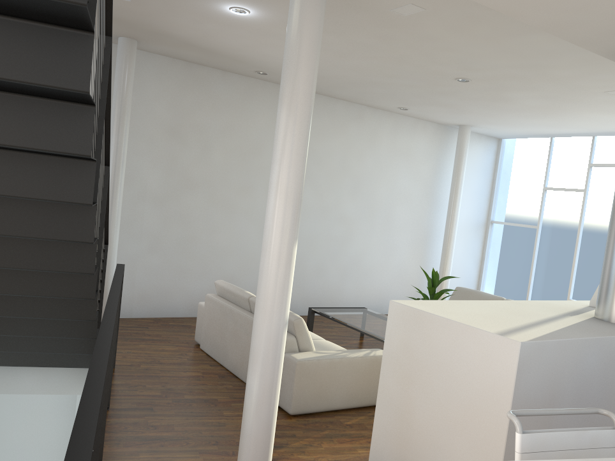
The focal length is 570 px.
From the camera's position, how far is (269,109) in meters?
5.75

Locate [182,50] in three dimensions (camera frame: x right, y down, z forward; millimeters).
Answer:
(-1059, -1524, 4828)

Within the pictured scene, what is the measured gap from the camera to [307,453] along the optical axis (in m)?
2.85

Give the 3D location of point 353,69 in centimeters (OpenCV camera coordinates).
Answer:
(38, -135, 475)

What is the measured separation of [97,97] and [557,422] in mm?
2287

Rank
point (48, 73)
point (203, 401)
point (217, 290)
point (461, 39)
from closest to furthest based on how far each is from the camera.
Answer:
point (48, 73) < point (203, 401) < point (461, 39) < point (217, 290)

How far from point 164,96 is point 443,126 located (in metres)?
3.55

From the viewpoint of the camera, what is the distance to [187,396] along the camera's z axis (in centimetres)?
343

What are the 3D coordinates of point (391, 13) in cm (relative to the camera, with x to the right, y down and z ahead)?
(49, -126, 330)

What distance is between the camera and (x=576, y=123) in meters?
5.89

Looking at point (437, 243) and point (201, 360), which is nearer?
point (201, 360)

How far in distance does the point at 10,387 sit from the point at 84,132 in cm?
279

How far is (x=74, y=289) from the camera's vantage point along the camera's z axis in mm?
2755

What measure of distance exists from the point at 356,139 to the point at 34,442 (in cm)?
460

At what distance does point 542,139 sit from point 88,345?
595cm

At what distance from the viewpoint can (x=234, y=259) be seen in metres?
5.73

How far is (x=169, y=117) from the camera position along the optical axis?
5219mm

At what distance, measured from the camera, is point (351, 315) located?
509 cm

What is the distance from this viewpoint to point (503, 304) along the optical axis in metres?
3.04

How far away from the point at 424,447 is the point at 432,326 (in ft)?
1.77

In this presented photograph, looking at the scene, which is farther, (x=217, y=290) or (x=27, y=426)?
(x=27, y=426)

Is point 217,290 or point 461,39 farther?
point 217,290

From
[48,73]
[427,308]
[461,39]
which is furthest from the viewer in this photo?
[461,39]
